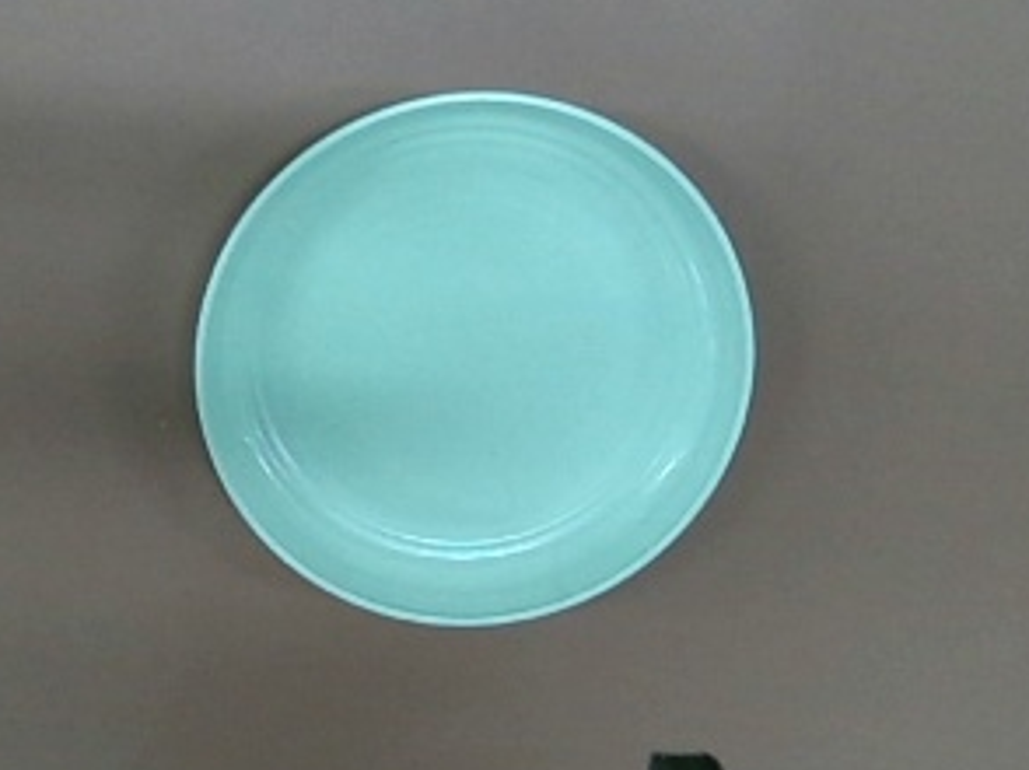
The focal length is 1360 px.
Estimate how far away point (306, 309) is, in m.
0.488
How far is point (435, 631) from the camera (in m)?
0.528
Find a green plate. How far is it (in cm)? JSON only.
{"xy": [477, 344], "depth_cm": 49.5}
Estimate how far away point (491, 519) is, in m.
0.510
